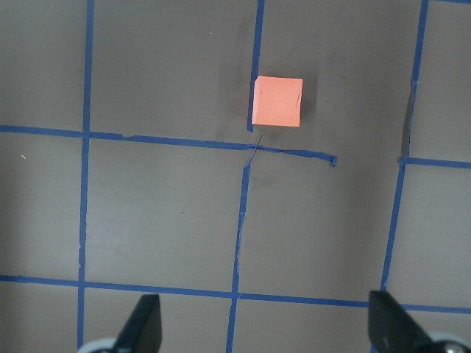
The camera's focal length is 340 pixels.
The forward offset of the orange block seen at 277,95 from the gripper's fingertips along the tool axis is 298 mm.
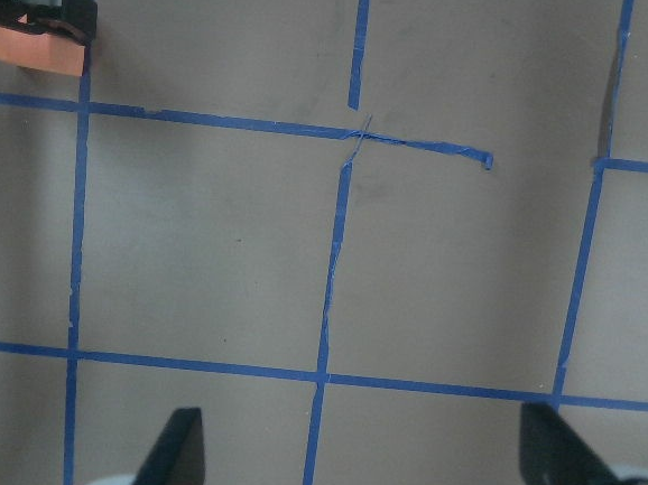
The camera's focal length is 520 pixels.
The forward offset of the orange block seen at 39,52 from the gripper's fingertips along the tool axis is 264 mm.
